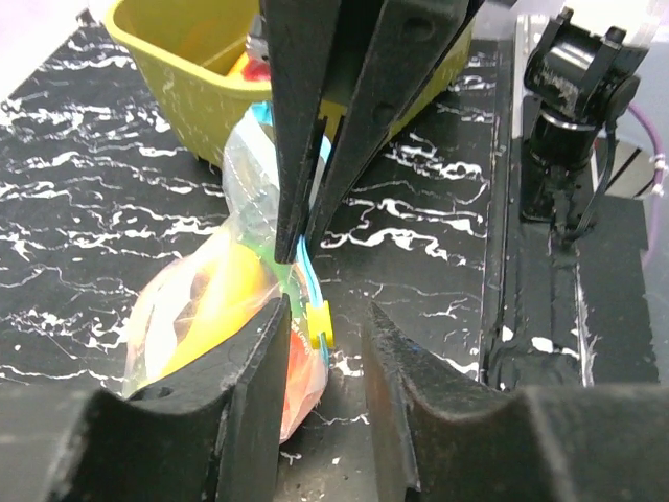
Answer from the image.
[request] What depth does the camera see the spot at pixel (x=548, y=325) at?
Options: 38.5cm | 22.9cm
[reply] 38.5cm
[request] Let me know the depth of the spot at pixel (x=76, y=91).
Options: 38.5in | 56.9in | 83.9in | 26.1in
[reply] 26.1in
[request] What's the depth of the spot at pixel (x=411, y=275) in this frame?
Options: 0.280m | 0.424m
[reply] 0.424m
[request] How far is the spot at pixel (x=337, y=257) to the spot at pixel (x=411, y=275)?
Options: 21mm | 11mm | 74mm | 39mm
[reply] 74mm
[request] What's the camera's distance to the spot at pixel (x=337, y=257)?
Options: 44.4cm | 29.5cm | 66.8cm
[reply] 44.4cm
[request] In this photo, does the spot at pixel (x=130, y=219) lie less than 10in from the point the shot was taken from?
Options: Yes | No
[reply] No
